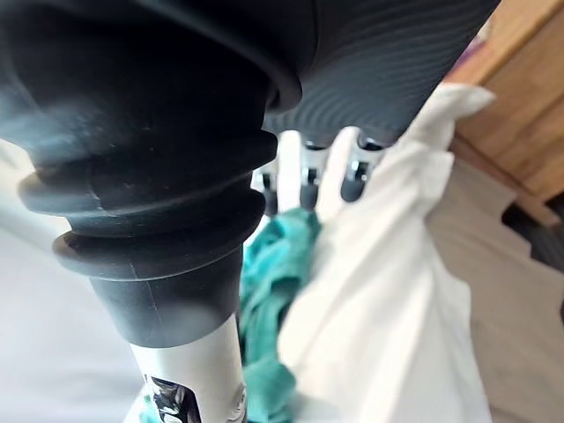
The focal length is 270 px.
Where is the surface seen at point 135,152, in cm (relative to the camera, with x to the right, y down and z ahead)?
(-2.5, -1.2, 4.7)

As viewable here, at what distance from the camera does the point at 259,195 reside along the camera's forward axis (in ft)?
0.230

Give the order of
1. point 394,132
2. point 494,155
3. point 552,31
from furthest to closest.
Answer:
point 494,155 → point 552,31 → point 394,132

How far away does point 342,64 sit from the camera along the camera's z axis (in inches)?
2.66

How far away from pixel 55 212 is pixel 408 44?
0.087m

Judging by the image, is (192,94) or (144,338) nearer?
(192,94)

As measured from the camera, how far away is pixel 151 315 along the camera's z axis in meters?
0.064

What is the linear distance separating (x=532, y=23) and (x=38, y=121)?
0.753 metres

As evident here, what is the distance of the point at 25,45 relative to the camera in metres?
0.037

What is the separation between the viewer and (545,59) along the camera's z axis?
1.615 ft

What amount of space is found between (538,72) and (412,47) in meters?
0.708

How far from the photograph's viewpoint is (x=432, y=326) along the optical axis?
262mm

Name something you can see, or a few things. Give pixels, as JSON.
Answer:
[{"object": "teal cloth", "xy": [273, 264]}]

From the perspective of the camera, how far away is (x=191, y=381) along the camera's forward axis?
7.2cm

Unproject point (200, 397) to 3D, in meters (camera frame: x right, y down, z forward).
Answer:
(-0.021, 0.049, 0.075)

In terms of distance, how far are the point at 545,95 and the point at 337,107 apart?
0.733 m

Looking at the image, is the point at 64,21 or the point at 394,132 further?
the point at 394,132

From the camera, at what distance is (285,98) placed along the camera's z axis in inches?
2.65
